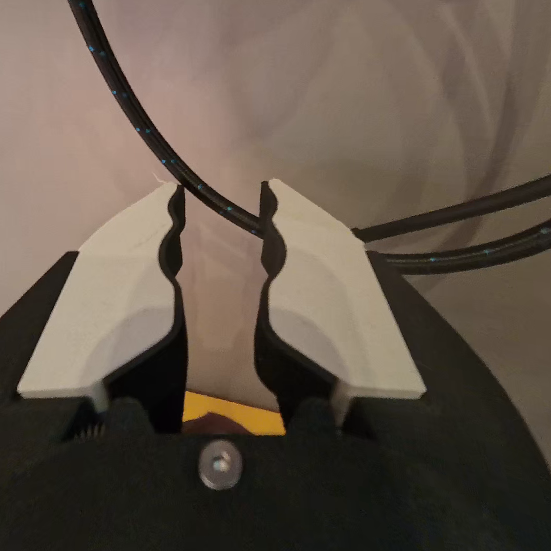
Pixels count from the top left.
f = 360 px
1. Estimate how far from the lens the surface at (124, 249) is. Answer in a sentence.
Along the camera's viewing axis, the surface at (124, 249) is 8.8 cm out.
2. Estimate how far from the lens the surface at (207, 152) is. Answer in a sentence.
Along the camera's viewing axis, the surface at (207, 152) is 15.9 cm out.
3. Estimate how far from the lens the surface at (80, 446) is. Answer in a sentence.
Along the camera's viewing axis, the surface at (80, 446) is 5.2 cm out.
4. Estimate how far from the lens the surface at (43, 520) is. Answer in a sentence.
Along the camera's viewing axis, the surface at (43, 520) is 4.6 cm out.
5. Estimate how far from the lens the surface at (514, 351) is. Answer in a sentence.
Along the camera's viewing axis, the surface at (514, 351) is 18.4 cm out.
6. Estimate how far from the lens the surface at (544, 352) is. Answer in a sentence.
Along the camera's viewing axis, the surface at (544, 352) is 18.1 cm out.
